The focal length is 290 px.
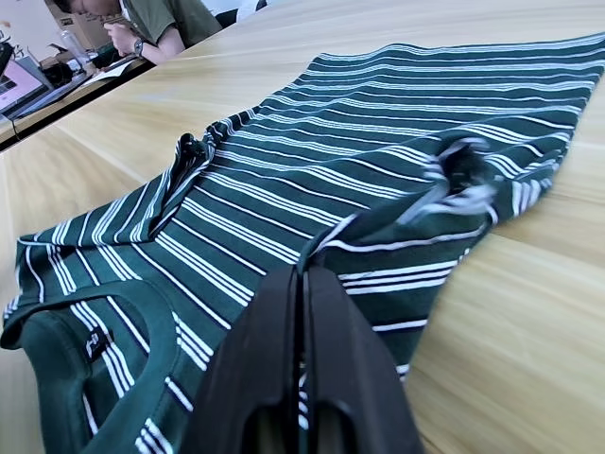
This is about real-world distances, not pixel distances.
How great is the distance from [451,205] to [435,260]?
0.097 ft

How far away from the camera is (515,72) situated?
0.734 ft

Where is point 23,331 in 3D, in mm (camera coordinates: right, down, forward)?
(-173, 54, 176)

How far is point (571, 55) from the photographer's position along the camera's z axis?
0.214 meters

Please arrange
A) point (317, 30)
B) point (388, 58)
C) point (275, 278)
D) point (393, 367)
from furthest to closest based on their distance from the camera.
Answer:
point (317, 30) > point (388, 58) > point (275, 278) > point (393, 367)

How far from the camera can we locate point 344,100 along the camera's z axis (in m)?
0.284

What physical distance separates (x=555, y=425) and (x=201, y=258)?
0.181m

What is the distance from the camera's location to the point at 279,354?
0.065 metres

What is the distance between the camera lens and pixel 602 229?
0.126 meters

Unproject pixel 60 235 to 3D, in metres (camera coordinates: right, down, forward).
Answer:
(-0.213, -0.007, 0.252)

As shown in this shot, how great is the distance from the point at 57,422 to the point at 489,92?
13.47 inches

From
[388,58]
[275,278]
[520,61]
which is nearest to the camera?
[275,278]

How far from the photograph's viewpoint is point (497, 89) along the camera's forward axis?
0.217 meters

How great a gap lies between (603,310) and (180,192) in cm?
27.5

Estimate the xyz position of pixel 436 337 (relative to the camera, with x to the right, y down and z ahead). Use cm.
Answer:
(5.6, 3.9, 12.0)

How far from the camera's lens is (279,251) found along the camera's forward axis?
0.538 ft

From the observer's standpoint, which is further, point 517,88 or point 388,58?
point 388,58

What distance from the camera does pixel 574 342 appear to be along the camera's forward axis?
104mm

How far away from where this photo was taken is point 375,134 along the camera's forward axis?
22.7 centimetres

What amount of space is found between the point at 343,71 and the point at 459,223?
27.9 cm

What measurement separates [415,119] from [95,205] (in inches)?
12.79

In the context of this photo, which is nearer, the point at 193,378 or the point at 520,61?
the point at 193,378

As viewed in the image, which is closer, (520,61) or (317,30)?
(520,61)
